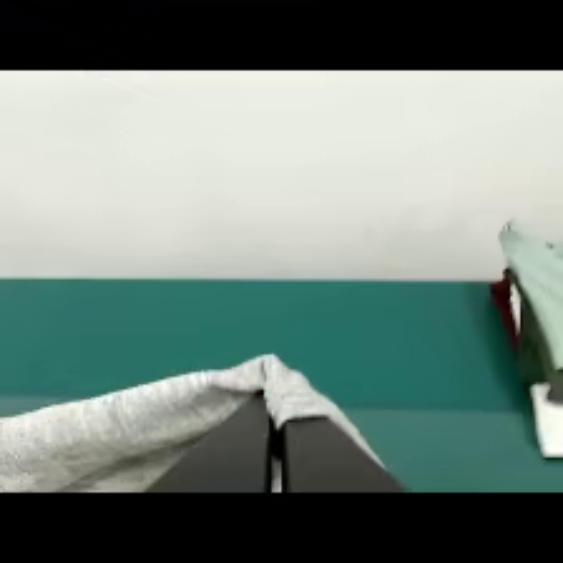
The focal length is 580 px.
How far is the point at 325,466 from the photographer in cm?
11.2

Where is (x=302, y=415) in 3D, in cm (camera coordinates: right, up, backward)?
(1.4, -2.5, -13.8)

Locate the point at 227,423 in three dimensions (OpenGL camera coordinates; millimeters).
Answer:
(-4, -26, -135)

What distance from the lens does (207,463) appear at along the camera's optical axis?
0.114m

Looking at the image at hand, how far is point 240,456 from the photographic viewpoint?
117 millimetres

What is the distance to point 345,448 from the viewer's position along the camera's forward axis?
12.0 centimetres

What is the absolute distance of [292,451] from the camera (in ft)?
0.400

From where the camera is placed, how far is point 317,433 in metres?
0.128

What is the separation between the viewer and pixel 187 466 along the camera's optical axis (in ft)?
0.371

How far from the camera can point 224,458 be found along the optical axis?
11.6 centimetres

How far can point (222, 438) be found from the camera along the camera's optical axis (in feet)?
0.415

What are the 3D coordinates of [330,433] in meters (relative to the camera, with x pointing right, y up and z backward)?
(0.019, -0.027, -0.128)
